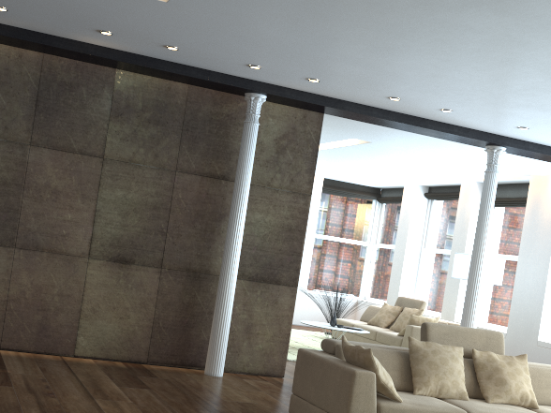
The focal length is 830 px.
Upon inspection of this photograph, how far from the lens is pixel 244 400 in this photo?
284 inches

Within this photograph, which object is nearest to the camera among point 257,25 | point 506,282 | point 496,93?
point 257,25

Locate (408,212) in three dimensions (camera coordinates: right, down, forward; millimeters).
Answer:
(2461, 114, 15675)

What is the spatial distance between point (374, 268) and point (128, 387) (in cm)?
1070

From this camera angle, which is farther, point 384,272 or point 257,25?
point 384,272

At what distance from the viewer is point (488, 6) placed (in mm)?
5216

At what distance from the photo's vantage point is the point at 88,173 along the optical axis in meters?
8.15

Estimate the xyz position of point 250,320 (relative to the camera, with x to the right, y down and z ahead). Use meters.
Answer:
(-0.26, 1.22, 8.80)

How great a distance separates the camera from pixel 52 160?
26.3 ft

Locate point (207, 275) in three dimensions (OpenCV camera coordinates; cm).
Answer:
(-71, 72, 861)

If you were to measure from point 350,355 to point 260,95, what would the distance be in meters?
3.33

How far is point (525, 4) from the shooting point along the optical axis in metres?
5.10

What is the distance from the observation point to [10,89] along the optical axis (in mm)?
7881

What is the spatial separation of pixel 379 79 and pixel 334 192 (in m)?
9.40

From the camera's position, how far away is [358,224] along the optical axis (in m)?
17.3

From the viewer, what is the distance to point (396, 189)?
16778 mm

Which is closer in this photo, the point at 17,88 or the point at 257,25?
the point at 257,25

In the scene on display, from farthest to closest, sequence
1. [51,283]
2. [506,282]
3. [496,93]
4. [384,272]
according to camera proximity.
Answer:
[384,272], [506,282], [51,283], [496,93]

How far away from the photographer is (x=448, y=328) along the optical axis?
698 cm

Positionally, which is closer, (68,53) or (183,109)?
(68,53)

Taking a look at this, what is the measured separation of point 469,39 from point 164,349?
14.4 ft

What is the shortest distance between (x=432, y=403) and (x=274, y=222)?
10.5ft

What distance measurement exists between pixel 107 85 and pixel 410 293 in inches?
351
